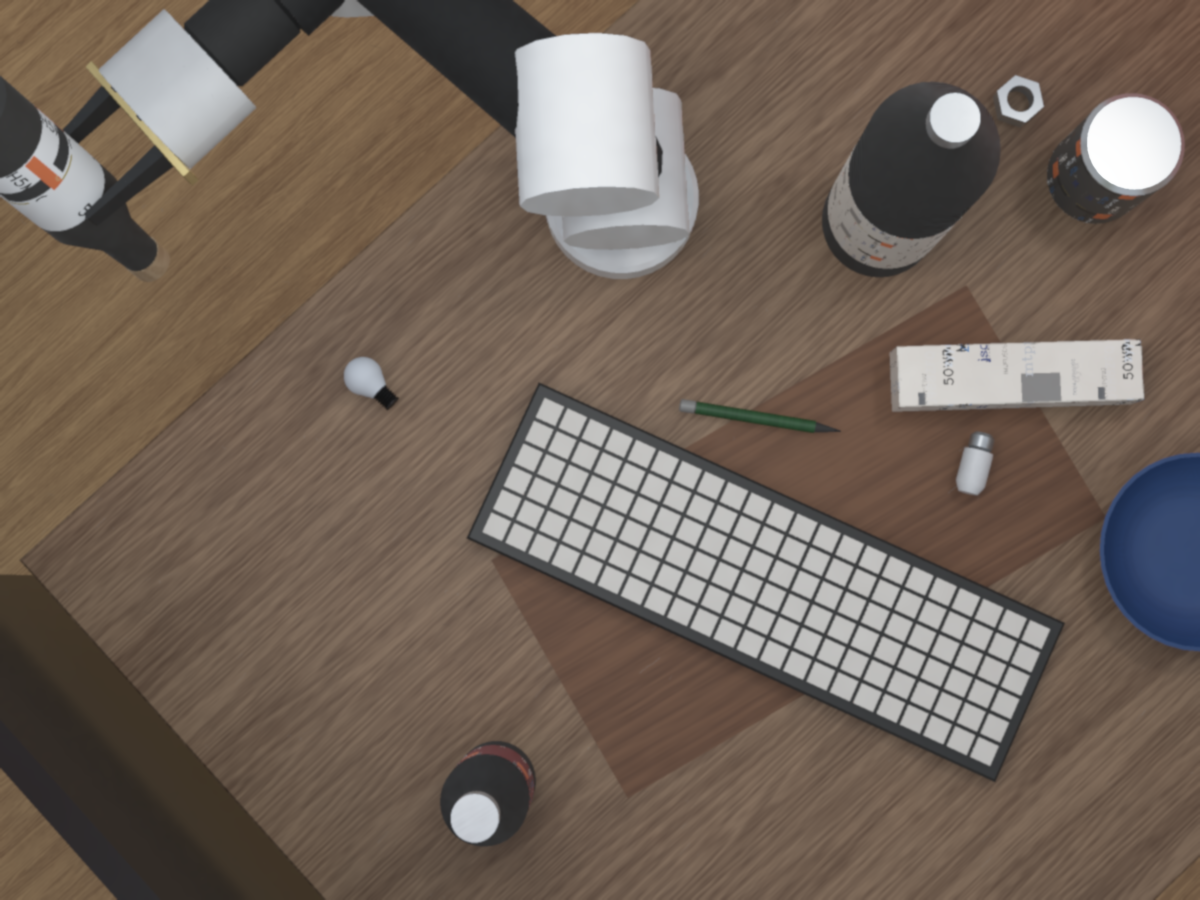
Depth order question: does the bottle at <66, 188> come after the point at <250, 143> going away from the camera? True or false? False.
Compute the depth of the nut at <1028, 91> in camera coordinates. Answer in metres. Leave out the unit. 1.42
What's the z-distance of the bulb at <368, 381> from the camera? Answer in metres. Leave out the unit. 1.39
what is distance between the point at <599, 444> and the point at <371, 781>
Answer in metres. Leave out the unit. 0.31
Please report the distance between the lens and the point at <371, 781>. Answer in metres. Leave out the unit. 1.40
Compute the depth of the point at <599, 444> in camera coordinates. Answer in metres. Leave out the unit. 1.40
